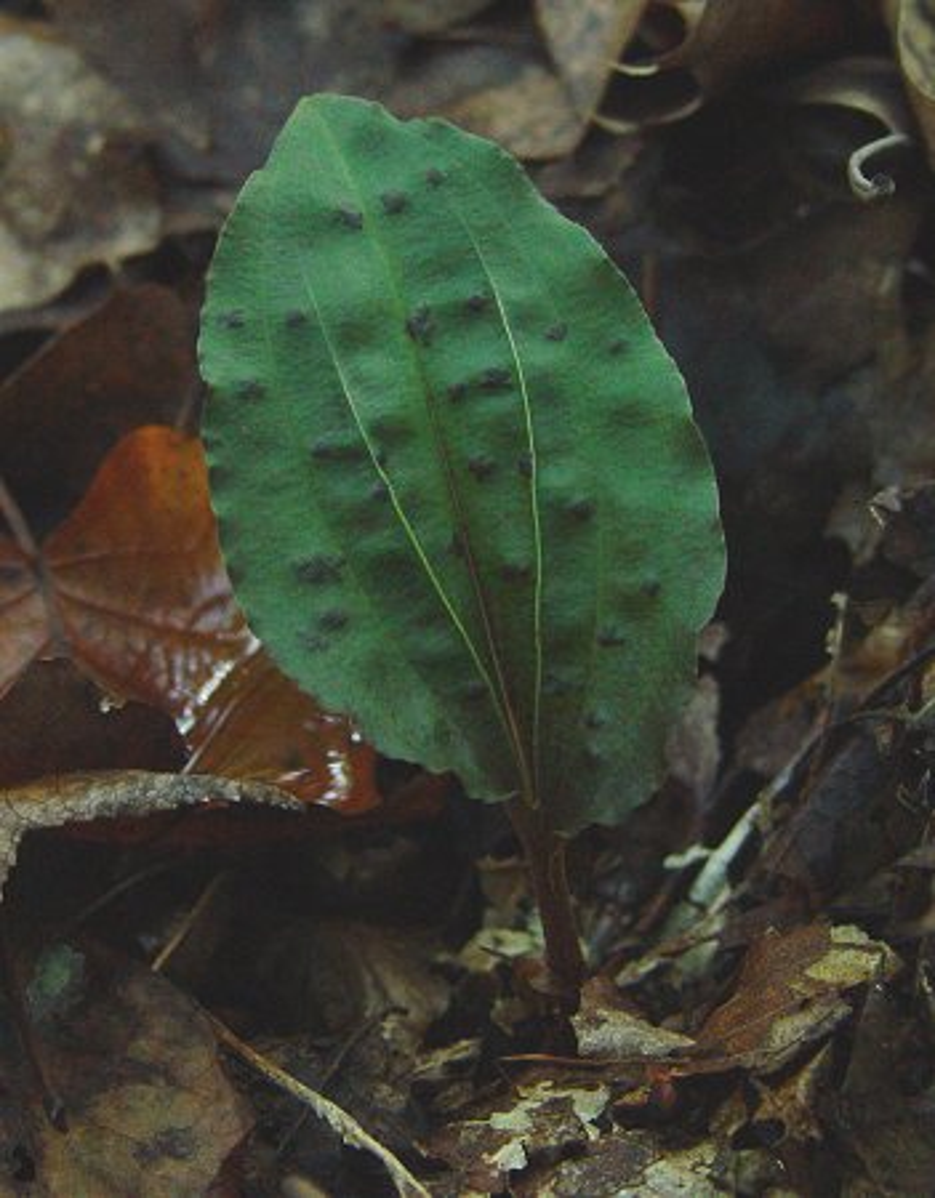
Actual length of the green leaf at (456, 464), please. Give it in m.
Estimated 0.073 m.

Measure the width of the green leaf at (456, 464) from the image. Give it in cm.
My estimate is 4.5 cm.

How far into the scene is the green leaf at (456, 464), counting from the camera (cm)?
Depth: 24.9 cm.

